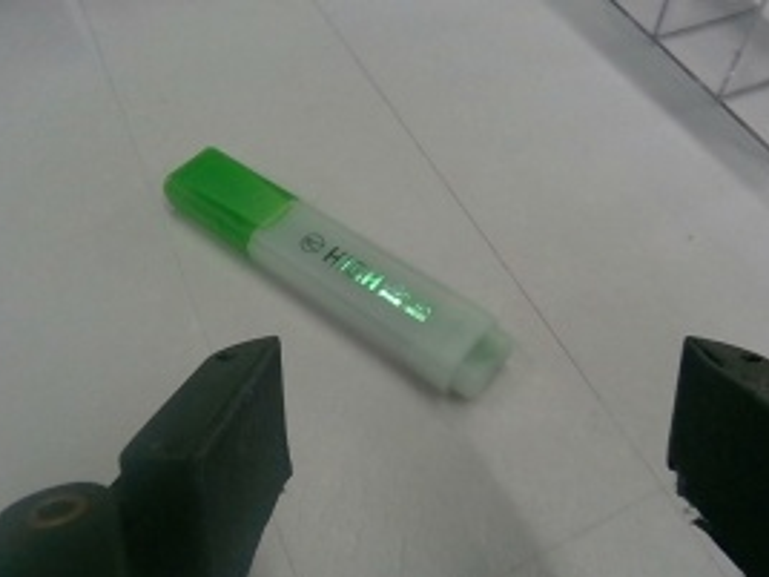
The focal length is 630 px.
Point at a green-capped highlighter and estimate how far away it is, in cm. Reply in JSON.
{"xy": [423, 322], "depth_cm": 16.7}
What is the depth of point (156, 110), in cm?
23.3
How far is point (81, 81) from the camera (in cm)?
24.0
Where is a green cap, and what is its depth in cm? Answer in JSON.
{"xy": [216, 190], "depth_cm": 19.2}
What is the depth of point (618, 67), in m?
0.25
